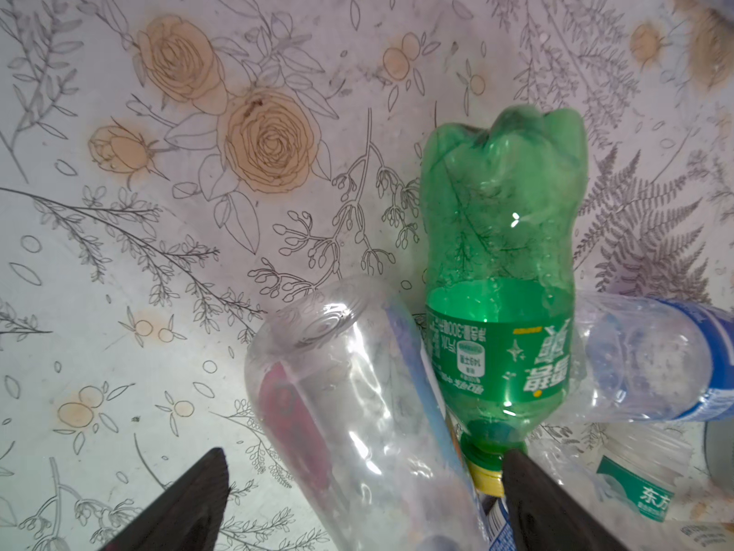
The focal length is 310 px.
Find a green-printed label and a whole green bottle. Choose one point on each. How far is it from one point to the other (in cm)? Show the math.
Green-printed label: at (503, 362), depth ≈ 11.6 cm
Whole green bottle: at (503, 177), depth ≈ 10.8 cm
Gap across the image ≈ 6.3 cm
Depth gap = 11.6 − 10.8 = 0.8 cm
Straight-line distance = √(gap across the image² + depth gap²) = √(6.3² + 0.8²) = 6.4 cm
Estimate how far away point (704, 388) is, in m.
0.15
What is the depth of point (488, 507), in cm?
20.9
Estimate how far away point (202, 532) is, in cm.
8.1
